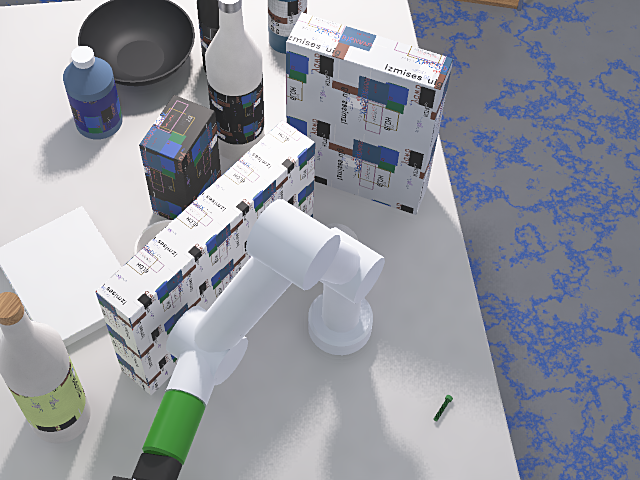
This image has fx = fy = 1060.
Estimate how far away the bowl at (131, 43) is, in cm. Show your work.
True span ≈ 17.2 cm
Opposite edges: (78, 43), (193, 43)
Span in pixels = 193 − 78 = 115 px
Depth = focal length × true span ÷ span in pixels = 1060 × 17.2 ÷ 115 = 158.5 cm
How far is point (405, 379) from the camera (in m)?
1.375
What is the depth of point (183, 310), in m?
1.275
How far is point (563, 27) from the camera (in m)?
2.727
